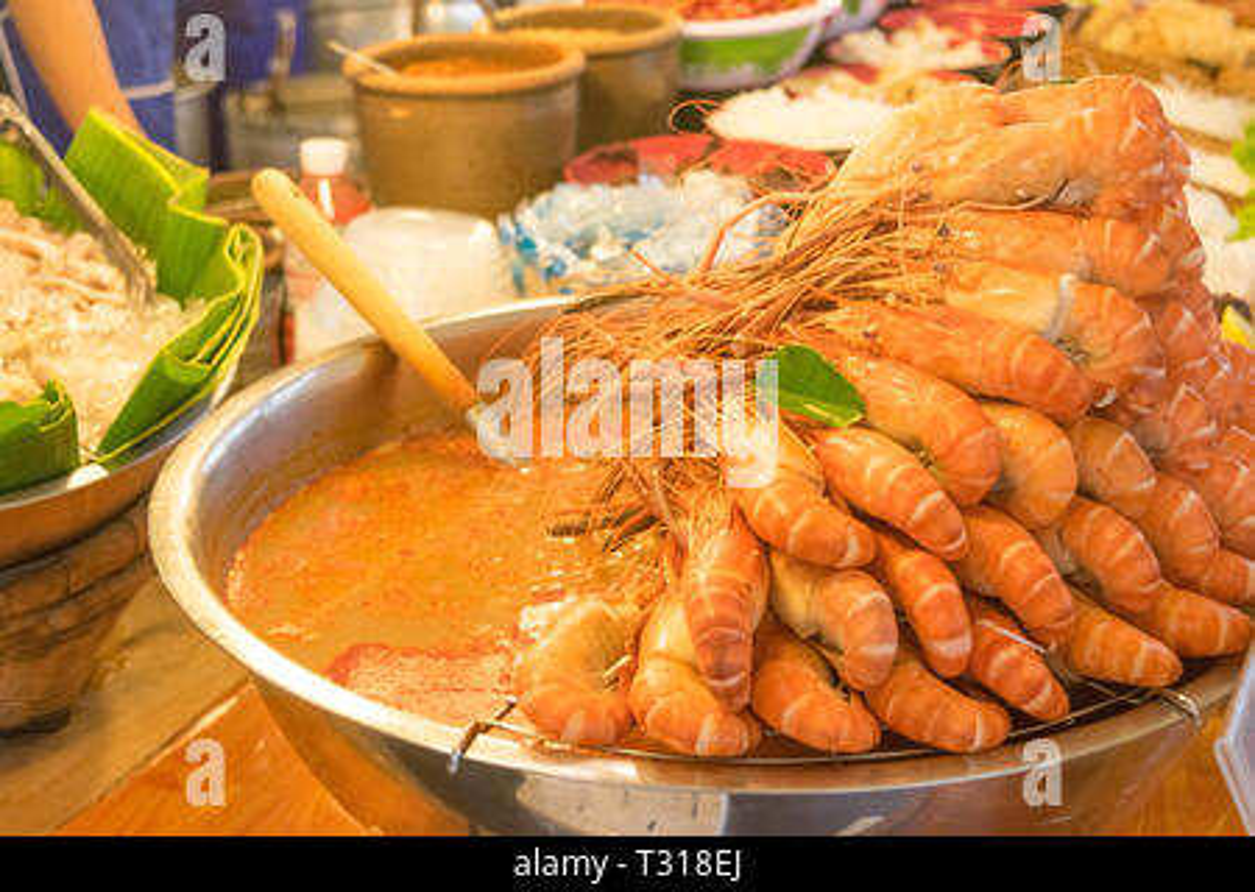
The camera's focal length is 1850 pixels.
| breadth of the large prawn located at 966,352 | 35 mm |
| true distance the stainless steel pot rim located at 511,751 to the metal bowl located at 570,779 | 27 mm |
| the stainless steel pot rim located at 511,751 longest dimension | 466 mm |
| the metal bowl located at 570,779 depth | 767 mm |
